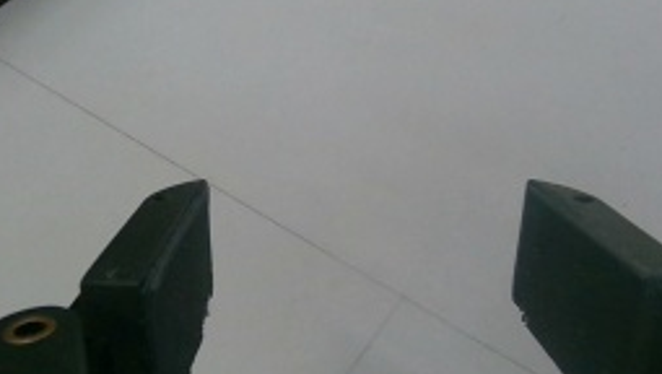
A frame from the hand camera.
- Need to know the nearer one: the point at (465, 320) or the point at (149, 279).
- the point at (149, 279)
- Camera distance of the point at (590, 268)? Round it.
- 0.08 m
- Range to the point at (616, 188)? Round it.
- 0.18 m
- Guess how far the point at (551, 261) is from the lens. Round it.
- 0.09 m
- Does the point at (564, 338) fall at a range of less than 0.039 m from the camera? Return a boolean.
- false
